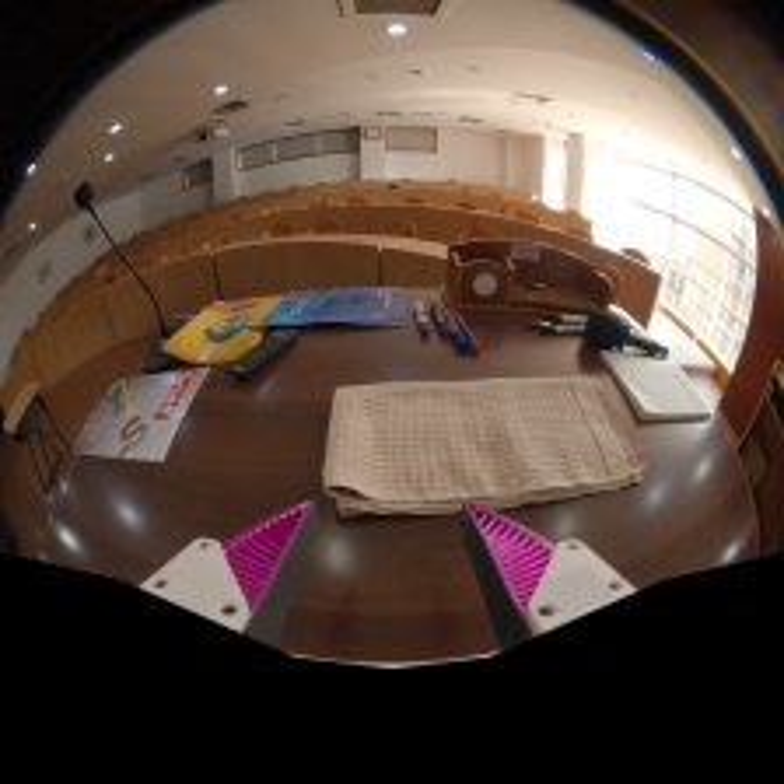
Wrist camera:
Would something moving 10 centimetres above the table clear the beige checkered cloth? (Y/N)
Y
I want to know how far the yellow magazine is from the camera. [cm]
~55.5 centimetres
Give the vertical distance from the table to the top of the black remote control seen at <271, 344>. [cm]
~2.2 centimetres
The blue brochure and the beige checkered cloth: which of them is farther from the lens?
the blue brochure
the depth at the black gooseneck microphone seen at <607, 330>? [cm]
~48.4 centimetres
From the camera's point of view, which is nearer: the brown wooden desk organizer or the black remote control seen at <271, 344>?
the black remote control
